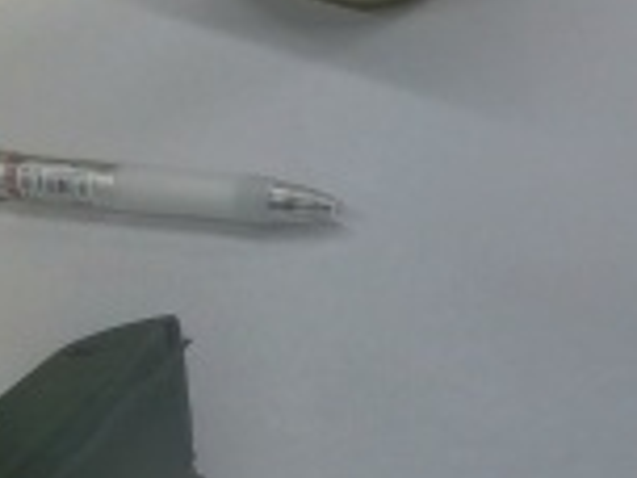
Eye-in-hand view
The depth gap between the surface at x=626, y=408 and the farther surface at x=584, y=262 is 2.9 centimetres.
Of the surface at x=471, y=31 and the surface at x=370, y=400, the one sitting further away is the surface at x=471, y=31.
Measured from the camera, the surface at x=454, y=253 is 19.9 centimetres away.
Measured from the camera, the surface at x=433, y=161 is 22.3 centimetres away.
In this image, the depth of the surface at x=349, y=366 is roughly 18.1 centimetres.
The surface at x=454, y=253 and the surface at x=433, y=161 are 3.3 centimetres apart.
